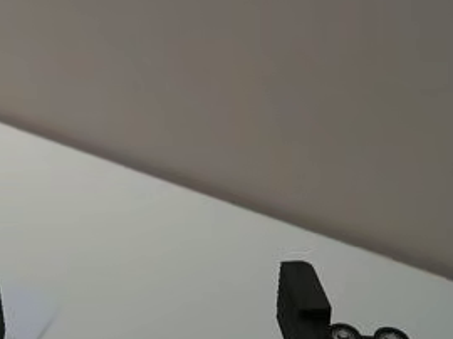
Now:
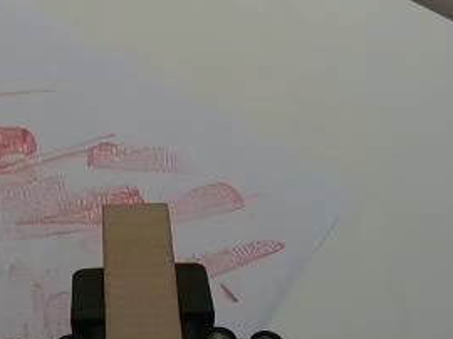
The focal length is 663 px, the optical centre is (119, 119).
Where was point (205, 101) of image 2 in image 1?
out of view
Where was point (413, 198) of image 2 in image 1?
[103, 296]
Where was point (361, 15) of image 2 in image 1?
[79, 182]
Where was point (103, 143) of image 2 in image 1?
out of view
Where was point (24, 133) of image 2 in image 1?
out of view
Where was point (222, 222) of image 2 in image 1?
out of view
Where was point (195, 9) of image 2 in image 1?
out of view
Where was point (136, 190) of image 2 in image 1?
out of view
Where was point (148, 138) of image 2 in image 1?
out of view
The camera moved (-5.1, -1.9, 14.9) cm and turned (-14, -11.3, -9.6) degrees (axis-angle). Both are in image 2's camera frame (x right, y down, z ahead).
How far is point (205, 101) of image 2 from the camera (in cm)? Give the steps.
Match in image 1: out of view, so can't triangulate
Depth: about 27.1 cm
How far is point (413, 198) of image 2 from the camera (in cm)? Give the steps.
Match in image 1: (103, 296)
Lens distortion: small
Without the rotation = (103, 296) rotated by (14, 11.3, 9.6) degrees = (218, 137)
Disparity in x = 218 - 413 = -195 px
Pixels from centre = 218 - 119 = 99 px
Depth = (focal length * move right - pixels from centre * move ahead) / disparity = (663 * (-5.1) - 99 * 14.9) / (-195) = (-3381.3 - 1475.1) / (-195) = -4856.4 / (-195) = 24.9 cm
